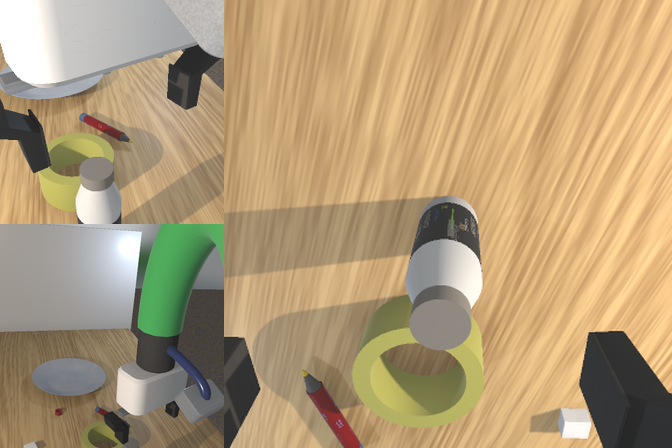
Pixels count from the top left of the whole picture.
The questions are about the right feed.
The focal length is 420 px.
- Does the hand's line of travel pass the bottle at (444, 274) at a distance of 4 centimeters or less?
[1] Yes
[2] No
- 1
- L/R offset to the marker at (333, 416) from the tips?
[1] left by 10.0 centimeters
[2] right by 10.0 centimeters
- 1
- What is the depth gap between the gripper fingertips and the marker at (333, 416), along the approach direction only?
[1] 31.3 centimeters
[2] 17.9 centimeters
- 2
